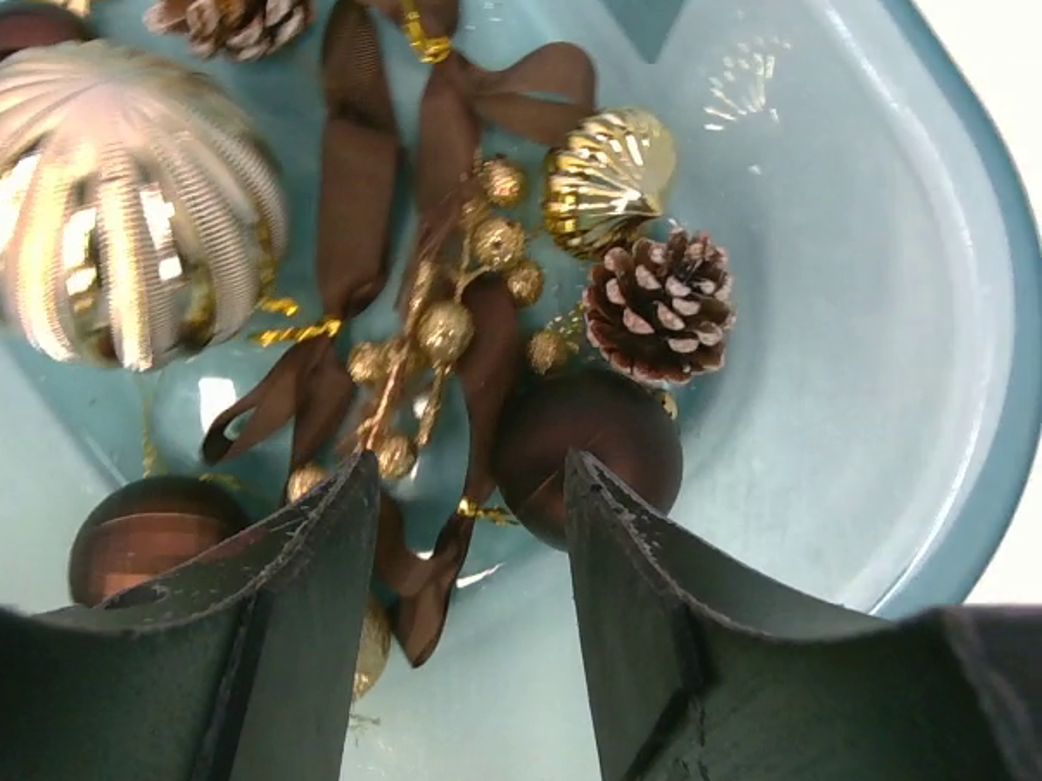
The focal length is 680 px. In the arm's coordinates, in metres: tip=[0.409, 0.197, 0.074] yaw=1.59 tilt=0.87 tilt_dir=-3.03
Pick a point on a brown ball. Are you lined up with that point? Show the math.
Brown ball: at (595, 412)
Going straight down, the gripper lands at: (486, 448)
Error right in the picture ≈ 0.028 m
Error up in the picture ≈ 0.011 m
Picture right, in the arm's axes = (cos(yaw), sin(yaw)) = (cos(1.59), sin(1.59)) = (-0.019, 1.000)
Picture up, in the arm's axes = (-sin(yaw), cos(yaw)) = (-1.000, -0.019)
Move = error right × picture right + error up × picture up = 0.028 × (-0.019, 1.000) + 0.011 × (-1.000, -0.019) = (-0.012, 0.028) m
Goal = tip + move = (0.409, 0.197) + (-0.012, 0.028) = (0.397, 0.225) m
Length of the move = √((-0.012)² + 0.028²) = 0.030 m
Lined up (within 0.02 m)? 0.030 ≥ 0.02, so no
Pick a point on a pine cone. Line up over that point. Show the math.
Pine cone: at (659, 315)
Going straight down, the gripper lands at: (486, 448)
Error right in the picture ≈ 0.044 m
Error up in the picture ≈ 0.035 m
Picture right, in the arm's axes = (cos(yaw), sin(yaw)) = (cos(1.59), sin(1.59)) = (-0.019, 1.000)
Picture up, in the arm's axes = (-sin(yaw), cos(yaw)) = (-1.000, -0.019)
Move = error right × picture right + error up × picture up = 0.044 × (-0.019, 1.000) + 0.035 × (-1.000, -0.019) = (-0.036, 0.043) m
Goal = tip + move = (0.409, 0.197) + (-0.036, 0.043) = (0.373, 0.240) m
Length of the move = √((-0.036)² + 0.043²) = 0.056 m
Already lined up (within 0.02 m)? 0.056 ≥ 0.02, so no
